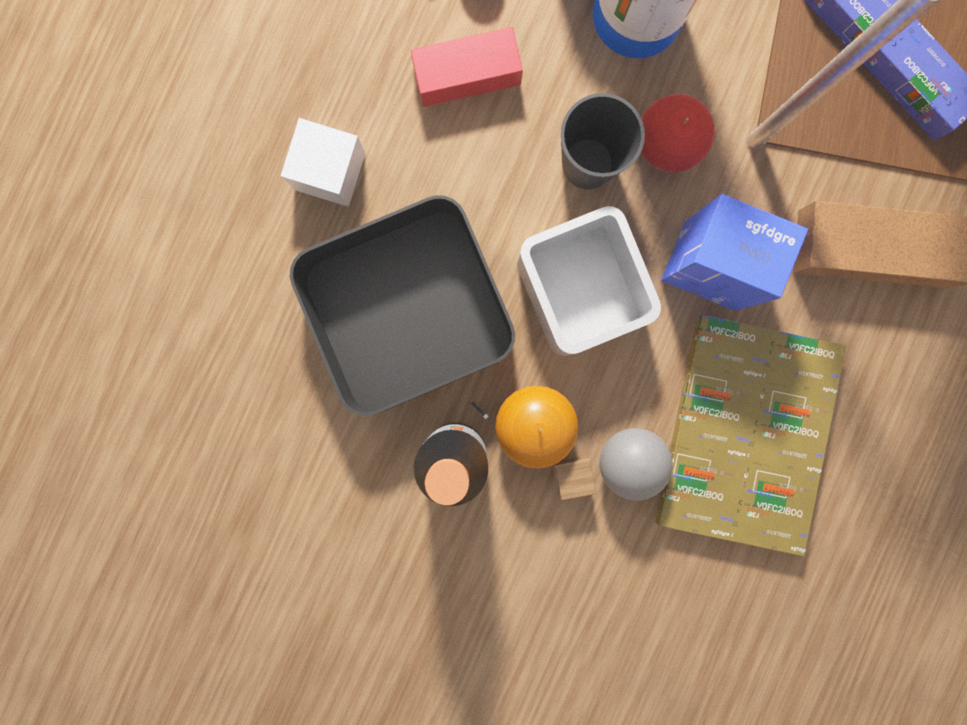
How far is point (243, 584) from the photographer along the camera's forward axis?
0.792m

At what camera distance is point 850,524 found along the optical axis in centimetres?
79.8

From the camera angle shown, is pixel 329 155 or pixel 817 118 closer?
pixel 329 155

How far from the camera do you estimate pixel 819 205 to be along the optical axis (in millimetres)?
760

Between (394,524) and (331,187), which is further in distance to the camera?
(394,524)

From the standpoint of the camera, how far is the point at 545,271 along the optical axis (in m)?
0.797

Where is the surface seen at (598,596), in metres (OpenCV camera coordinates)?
(0.111, 0.226, 0.794)

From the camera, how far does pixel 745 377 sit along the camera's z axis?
30.70 inches

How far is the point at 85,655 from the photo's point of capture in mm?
789

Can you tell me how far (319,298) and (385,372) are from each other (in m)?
0.096

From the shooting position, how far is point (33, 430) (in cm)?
79.3

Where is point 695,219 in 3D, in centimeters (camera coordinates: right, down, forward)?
(19.3, -13.0, 74.8)

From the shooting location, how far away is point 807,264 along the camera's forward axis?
76.7 centimetres

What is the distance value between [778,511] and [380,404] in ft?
1.286

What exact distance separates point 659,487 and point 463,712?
0.951 feet

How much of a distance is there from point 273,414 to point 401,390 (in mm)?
126
